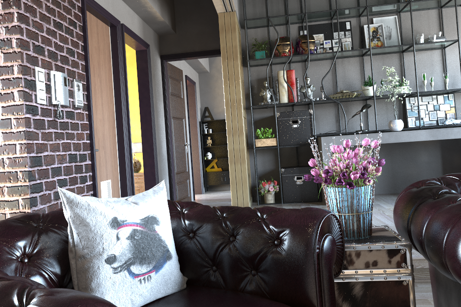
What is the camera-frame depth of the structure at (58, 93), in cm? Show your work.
Edge pixels: (58, 71), (59, 111)
True span across the line of sight ≈ 31.1 cm
Apparent span = √((59 - 58)² + (111 - 71)²) = 40 px
Focal length ≈ 440 px
Depth = focal length × true span / apparent span = 440 × 31.1 / 40 = 342.1 cm
